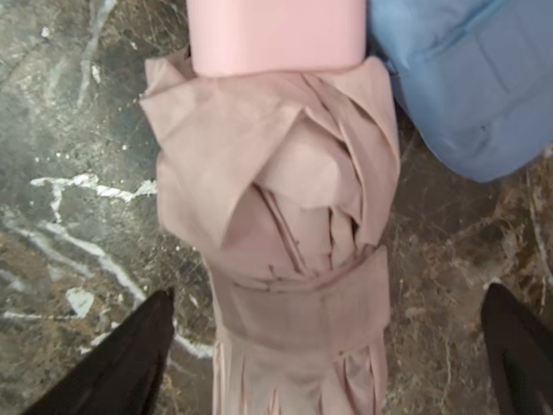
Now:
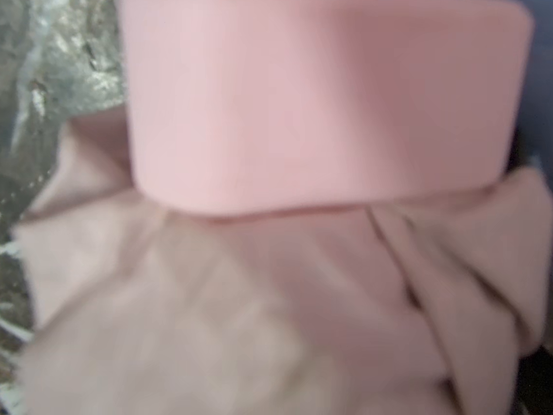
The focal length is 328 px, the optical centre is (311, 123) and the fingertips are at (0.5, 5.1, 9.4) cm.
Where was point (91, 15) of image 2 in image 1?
[129, 14]
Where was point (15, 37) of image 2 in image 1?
[80, 32]
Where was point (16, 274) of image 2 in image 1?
[81, 200]
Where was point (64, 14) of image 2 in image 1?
[111, 15]
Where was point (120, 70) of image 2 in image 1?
[148, 46]
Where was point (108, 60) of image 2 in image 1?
[141, 41]
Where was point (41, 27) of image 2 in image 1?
[97, 24]
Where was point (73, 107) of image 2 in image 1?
[118, 74]
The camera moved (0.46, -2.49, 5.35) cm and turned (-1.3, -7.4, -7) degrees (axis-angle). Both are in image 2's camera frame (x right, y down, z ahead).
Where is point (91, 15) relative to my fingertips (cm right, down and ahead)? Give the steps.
Same point in image 1: (129, 14)
Lens distortion: small
Without the rotation = (129, 14) rotated by (1.3, 7.4, 7) degrees = (194, -6)
Parallax in x = 194 - 91 = 103 px
Pixels from centre = 194 - 311 = -117 px
Depth = (focal length × move right - pixels from centre × move ahead) / parallax = (328 × 0.46 - (-117) × 5.35) / 103 = (150.88 - (-625.95)) / 103 = 776.83 / 103 = 7.5 cm
Right of the camera ≈ -5.1 cm
Down from the camera ≈ -2.3 cm
Offset = (right, down, depth) - fingertips = (-5.1, -2.3, 7.5) - (0.5, 5.1, 9.4) = (-5.6, -7.4, -1.9) cm
Would the fingertips close on that exact spot? no
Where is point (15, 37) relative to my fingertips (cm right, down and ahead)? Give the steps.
Same point in image 1: (80, 32)
Lens distortion: small
Without the rotation = (80, 32) rotated by (1.3, 7.4, 7) degrees = (149, 8)
Parallax in x = 149 - 15 = 134 px
Pixels from centre = 149 - 311 = -162 px
Depth = (focal length × move right - pixels from centre × move ahead) / parallax = (328 × 0.46 - (-162) × 5.35) / 134 = (150.88 - (-866.7)) / 134 = 1017.58 / 134 = 7.6 cm
Right of the camera = (x - centre x) × depth / focal length = (15 - 311) × 7.6 / 328 = -6.9 cm
Down from the camera = (y - centre y) × depth / focal length = (37 - 123) × 7.6 / 328 = -2.0 cm
Offset = (right, down, depth) - fingertips = (-6.9, -2.0, 7.6) - (0.5, 5.1, 9.4) = (-7.4, -7.1, -1.8) cm
Would the fingertips close on that exact spot? no
